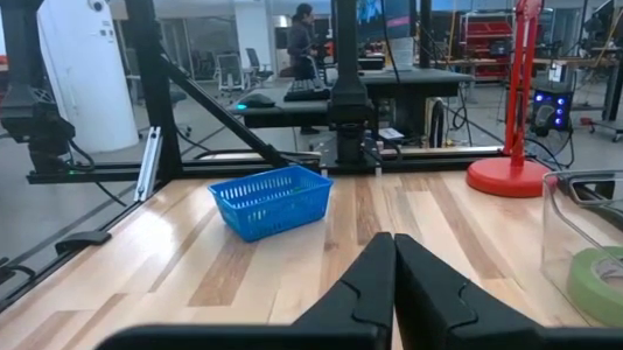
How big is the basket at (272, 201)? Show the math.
Actual span ≈ 15.2 cm
Edge pixels: (222, 215), (329, 190)
Span in the image = √((329 - 222)² + (215 - 190)²) = 110 px
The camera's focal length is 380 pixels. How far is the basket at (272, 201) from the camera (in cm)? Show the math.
Depth = focal length × actual span / span in the image = 380 × 15.2 / 110 = 52.5 cm
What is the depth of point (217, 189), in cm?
55.3
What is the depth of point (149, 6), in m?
0.648
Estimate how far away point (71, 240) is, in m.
0.500
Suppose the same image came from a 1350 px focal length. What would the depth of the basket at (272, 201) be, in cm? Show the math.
Depth = focal length × actual span / span in the image = 1350 × 15.2 / 110 = 186.5 cm
